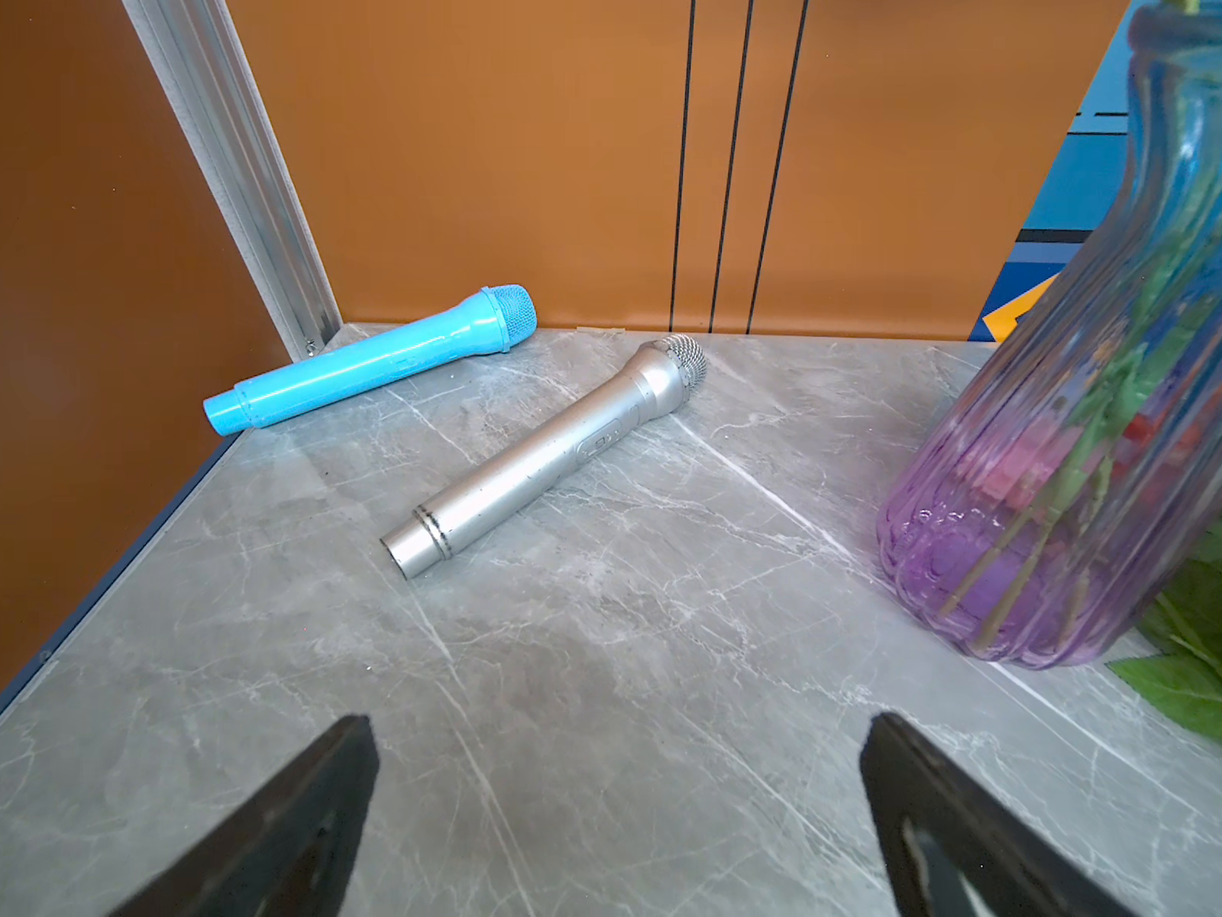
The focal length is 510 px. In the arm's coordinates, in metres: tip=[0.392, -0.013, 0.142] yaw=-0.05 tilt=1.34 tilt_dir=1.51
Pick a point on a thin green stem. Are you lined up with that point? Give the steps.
Thin green stem: pixel (1185, 635)
Where the gripper would land if lowered straight down: (616, 906)
Offset right in the image ≈ 0.253 m
Offset up in the image ≈ 0.082 m
Image right, in the arm's axes = (cos(yaw), sin(yaw)) = (cos(-0.05), sin(-0.05)) = (0.999, -0.050)
Image up, in the arm's axes = (-sin(yaw), cos(yaw)) = (0.050, 0.999)
Move = offset right × image right + offset up × image up = 0.253 × (0.999, -0.050) + 0.082 × (0.050, 0.999) = (0.257, 0.069) m
Goal = tip + move = (0.392, -0.013) + (0.257, 0.069) = (0.649, 0.056) m
Length of the move = √(0.257² + 0.069²) = 0.266 m
Lined up (within 0.02 m)? 0.266 ≥ 0.02, so no
